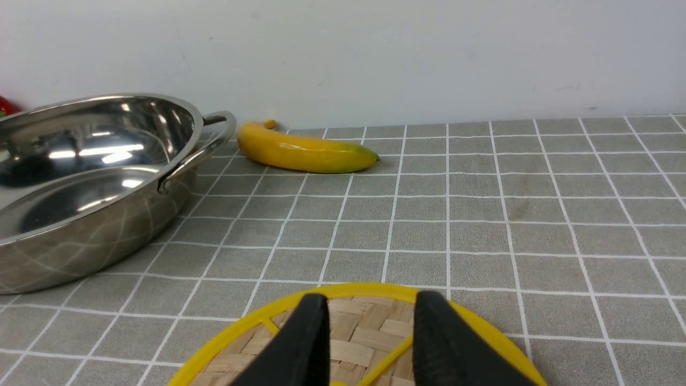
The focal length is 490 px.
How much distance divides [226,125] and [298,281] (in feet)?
0.534

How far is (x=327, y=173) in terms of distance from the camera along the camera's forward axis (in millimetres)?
492

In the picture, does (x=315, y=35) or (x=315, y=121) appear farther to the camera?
(x=315, y=121)

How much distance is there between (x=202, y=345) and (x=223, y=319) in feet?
0.075

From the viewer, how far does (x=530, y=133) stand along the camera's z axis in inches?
20.23

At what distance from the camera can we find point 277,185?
0.486 metres

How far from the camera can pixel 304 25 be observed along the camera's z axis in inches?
19.89

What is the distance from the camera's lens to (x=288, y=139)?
0.484 meters

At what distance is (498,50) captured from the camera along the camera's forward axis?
497mm

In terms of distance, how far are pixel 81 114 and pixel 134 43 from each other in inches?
3.82

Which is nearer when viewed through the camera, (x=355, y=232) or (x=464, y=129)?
(x=355, y=232)

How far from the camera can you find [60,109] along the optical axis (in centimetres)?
50.5

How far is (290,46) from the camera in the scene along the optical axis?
0.521 metres

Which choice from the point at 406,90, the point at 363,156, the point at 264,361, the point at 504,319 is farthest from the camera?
the point at 406,90

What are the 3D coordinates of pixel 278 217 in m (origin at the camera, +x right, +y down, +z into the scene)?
(-0.067, 0.014, 0.438)

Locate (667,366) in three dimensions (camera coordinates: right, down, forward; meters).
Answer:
(0.169, 0.089, 0.263)

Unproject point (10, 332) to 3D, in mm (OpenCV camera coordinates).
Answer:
(-251, 95, 356)

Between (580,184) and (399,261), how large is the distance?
180mm

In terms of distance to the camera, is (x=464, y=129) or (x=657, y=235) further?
(x=464, y=129)

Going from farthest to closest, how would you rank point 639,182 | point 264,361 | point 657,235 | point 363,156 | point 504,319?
point 363,156
point 639,182
point 657,235
point 504,319
point 264,361

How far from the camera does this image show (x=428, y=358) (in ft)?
0.322

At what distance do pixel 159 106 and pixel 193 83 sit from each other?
0.078 m

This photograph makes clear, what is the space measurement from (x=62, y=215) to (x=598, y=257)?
47.9cm
